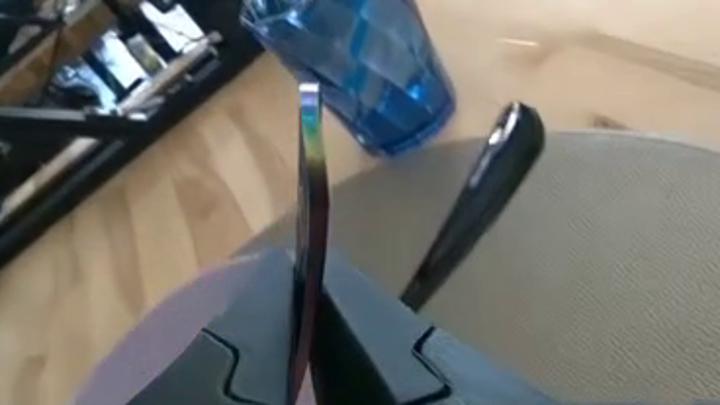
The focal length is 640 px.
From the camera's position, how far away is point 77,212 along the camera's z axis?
592mm

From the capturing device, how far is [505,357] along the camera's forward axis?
255 millimetres

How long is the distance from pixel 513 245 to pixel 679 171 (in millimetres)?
69

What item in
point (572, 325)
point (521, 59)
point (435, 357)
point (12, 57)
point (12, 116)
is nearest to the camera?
point (435, 357)

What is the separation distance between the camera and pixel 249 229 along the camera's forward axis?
0.407 metres

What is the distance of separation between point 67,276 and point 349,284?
480 millimetres

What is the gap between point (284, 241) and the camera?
1.245ft

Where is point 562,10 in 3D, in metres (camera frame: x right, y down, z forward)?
(0.116, -0.113, 0.392)

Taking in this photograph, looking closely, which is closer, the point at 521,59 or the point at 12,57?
the point at 521,59

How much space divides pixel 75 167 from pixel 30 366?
24.9cm

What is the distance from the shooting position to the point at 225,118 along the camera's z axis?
548 mm

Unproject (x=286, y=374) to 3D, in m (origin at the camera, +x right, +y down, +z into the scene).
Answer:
(-0.008, 0.018, 0.066)

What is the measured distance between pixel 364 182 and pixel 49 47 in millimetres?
1333

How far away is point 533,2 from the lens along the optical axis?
41.4 cm

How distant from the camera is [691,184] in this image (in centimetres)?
26.6

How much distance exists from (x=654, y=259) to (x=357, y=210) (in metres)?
0.155

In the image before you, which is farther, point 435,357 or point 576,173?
point 576,173

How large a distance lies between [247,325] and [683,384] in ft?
0.609

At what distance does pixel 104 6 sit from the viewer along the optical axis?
142.3 centimetres

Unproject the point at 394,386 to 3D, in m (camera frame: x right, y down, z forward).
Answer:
(0.003, 0.018, 0.065)

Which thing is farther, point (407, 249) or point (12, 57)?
point (12, 57)

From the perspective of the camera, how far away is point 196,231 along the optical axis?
441 mm

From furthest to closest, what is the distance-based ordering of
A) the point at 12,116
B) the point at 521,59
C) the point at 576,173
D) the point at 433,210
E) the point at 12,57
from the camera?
1. the point at 12,57
2. the point at 12,116
3. the point at 521,59
4. the point at 433,210
5. the point at 576,173
